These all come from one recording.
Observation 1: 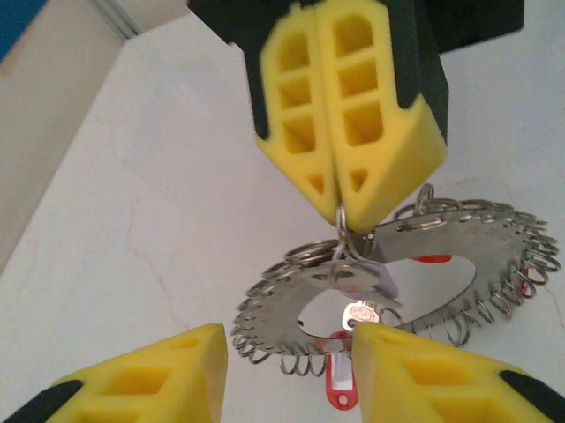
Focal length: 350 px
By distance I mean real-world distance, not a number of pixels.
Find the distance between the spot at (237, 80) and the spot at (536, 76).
Approximately 332 millimeters.
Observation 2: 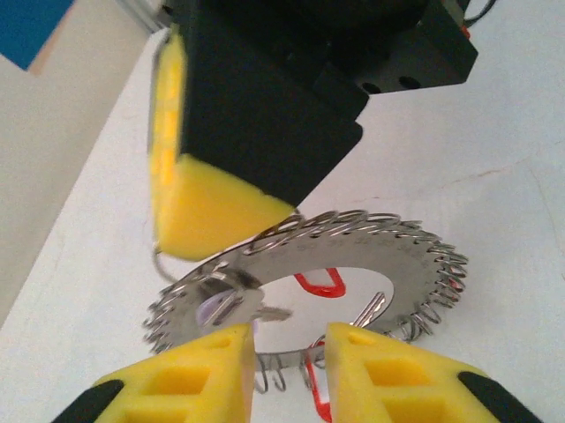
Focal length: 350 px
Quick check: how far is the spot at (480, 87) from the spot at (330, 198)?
It comes to 144 millimeters.
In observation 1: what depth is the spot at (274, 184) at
The spot at (274, 184) sits about 345 millimeters away.
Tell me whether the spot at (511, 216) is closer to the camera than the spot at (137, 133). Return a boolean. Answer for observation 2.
True
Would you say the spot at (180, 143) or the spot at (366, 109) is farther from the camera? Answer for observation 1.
The spot at (180, 143) is the farther one.
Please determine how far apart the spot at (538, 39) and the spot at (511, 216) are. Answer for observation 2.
Just about 149 millimeters.
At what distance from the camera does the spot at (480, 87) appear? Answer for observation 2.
Depth: 266 millimeters.
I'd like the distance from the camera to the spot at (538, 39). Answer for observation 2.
It's roughly 259 millimeters from the lens.
